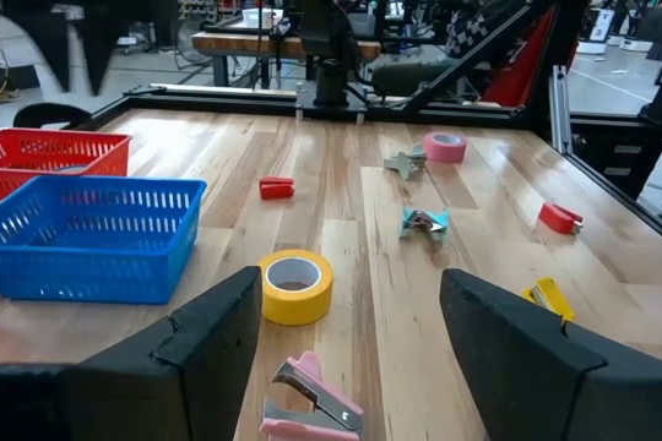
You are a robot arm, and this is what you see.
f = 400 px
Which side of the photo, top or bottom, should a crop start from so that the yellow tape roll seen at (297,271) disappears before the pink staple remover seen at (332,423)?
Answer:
Top
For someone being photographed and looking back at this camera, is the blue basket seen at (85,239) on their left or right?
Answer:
Right
